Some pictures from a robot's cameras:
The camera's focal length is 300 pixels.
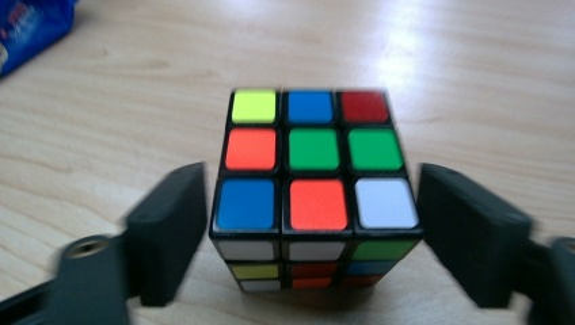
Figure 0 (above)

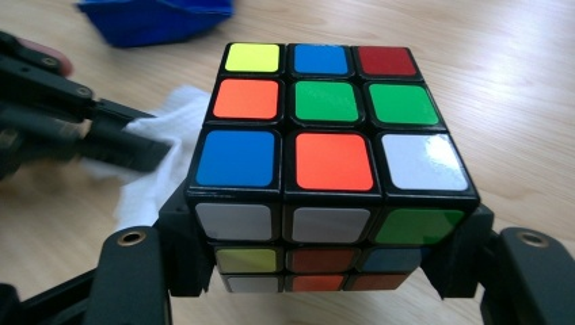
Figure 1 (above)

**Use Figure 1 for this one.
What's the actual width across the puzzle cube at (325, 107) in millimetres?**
About 57 millimeters across.

